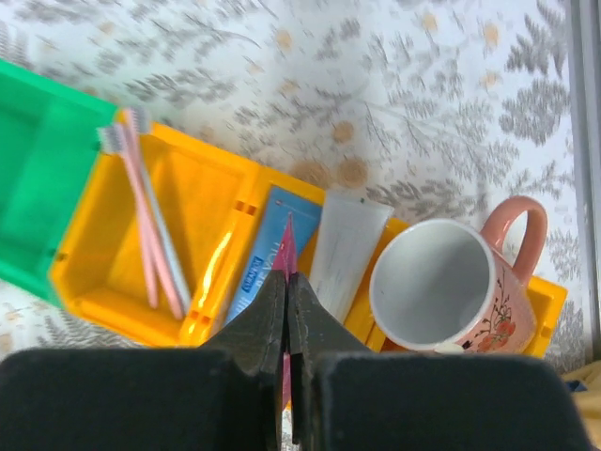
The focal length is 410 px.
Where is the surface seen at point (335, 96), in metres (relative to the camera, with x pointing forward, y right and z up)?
(0.384, 0.033, 0.121)

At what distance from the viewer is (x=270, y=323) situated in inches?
3.65

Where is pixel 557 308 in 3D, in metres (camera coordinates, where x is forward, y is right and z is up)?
(0.294, 0.185, -0.060)

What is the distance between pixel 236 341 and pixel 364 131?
0.328 m

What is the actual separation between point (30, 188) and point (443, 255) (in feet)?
1.242

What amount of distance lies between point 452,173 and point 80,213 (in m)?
0.319

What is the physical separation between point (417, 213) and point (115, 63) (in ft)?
1.066

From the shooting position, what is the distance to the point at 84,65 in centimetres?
39.3

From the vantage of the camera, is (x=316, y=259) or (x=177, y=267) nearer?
(x=316, y=259)

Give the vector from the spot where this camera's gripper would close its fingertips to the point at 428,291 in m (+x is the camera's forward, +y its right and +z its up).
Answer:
(0.132, 0.093, -0.026)

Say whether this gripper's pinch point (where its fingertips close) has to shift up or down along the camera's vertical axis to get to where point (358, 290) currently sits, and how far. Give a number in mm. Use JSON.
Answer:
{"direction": "down", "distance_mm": 31}

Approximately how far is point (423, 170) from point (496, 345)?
0.190 meters

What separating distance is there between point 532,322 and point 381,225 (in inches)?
4.42

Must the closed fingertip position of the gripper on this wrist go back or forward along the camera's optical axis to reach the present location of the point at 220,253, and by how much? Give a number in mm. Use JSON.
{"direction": "forward", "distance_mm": 152}

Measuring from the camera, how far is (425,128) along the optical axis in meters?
0.381

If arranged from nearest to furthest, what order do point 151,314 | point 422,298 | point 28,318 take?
1. point 422,298
2. point 151,314
3. point 28,318

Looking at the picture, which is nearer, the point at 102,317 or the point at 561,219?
the point at 102,317

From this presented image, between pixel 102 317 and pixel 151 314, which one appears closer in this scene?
pixel 102 317

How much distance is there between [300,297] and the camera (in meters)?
0.112

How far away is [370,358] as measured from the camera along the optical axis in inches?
1.32

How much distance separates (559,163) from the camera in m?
0.376

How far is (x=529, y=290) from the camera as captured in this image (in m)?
0.296

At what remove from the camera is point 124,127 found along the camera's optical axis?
290mm

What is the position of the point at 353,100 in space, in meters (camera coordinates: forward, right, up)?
(0.384, 0.050, 0.118)

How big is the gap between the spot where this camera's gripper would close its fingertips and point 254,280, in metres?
0.181

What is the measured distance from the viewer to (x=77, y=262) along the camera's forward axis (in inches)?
12.48

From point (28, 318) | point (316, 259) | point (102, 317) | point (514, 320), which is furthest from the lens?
point (28, 318)
